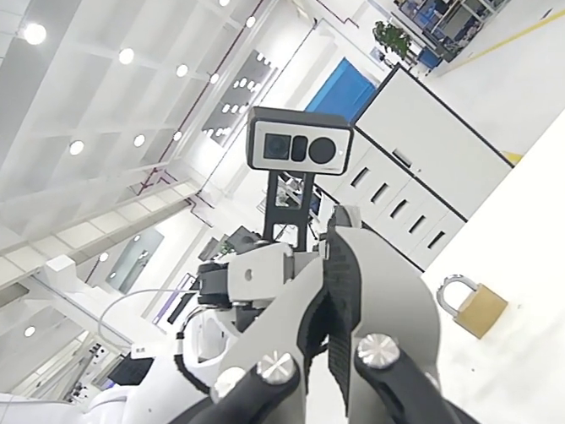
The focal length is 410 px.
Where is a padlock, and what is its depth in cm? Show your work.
Pixel: (483, 307)
Endpoints: (455, 321), (481, 285)
Size in pixels = √((481 − 455)² + (321 − 285)²) = 44 px
Physical size ≈ 3.9 cm
Depth = focal length × physical size / size in pixels = 410 × 3.9 / 44 = 36.3 cm
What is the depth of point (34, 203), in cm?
401.2
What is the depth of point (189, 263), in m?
5.31
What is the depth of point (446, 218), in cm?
166.0
